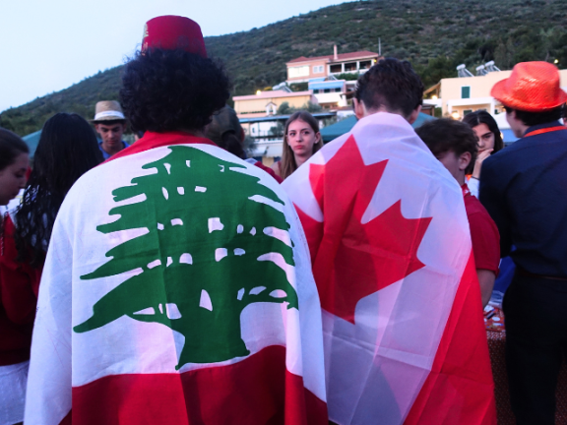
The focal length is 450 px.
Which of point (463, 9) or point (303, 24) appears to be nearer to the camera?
point (463, 9)

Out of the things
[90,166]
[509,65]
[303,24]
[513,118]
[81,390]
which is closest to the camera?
[81,390]

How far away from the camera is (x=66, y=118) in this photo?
1.78 metres

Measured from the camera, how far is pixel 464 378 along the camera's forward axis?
4.87 feet

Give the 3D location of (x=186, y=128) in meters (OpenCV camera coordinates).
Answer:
(-0.27, -0.23, 1.21)

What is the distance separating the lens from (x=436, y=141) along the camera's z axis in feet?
6.37

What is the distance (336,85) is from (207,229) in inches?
1719

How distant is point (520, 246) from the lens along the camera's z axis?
1.94m

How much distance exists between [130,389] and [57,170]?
1001 mm

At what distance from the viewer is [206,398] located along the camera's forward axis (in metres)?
1.07

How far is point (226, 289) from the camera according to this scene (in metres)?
1.08

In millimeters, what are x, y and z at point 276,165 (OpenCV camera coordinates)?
(-73, -452, 4313)

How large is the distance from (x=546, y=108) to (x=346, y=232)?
1132 millimetres

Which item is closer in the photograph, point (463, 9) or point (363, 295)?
point (363, 295)

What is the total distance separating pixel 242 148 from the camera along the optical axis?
114 inches

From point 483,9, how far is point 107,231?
7234 centimetres

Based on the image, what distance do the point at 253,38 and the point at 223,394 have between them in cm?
8028

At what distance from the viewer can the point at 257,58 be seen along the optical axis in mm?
64093

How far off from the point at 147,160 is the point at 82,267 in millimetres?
298

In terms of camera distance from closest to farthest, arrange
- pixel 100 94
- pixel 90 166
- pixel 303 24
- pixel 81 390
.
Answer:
1. pixel 81 390
2. pixel 90 166
3. pixel 100 94
4. pixel 303 24

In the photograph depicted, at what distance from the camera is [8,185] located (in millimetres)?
1795

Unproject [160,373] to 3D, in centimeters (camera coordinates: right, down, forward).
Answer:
(-29, 38, 104)
